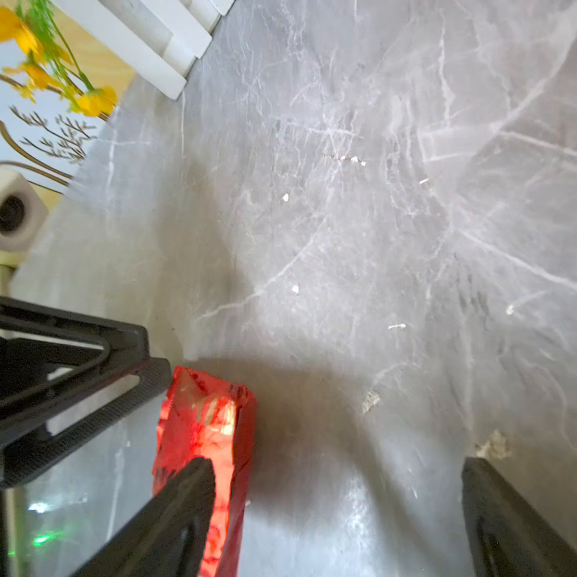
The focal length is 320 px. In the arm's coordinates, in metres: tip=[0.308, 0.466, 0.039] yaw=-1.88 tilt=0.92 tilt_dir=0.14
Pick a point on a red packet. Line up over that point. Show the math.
Red packet: at (205, 427)
Spot straight below the gripper: (374, 462)
Offset right in the image: about -0.061 m
Offset up in the image: about 0.011 m
Image right, in the arm's axes = (cos(yaw), sin(yaw)) = (cos(-1.88), sin(-1.88)) = (-0.304, -0.953)
Image up, in the arm's axes = (-sin(yaw), cos(yaw)) = (0.953, -0.304)
Move = offset right * image right + offset up * image up = -0.061 * (-0.304, -0.953) + 0.011 * (0.953, -0.304) = (0.029, 0.055) m
Goal = tip + move = (0.308, 0.466) + (0.029, 0.055) = (0.337, 0.521) m
Distance to move = sqrt(0.029^2 + 0.055^2) = 0.062 m
Lined up before moving (within 0.02 m)? 0.062 >= 0.02, so no
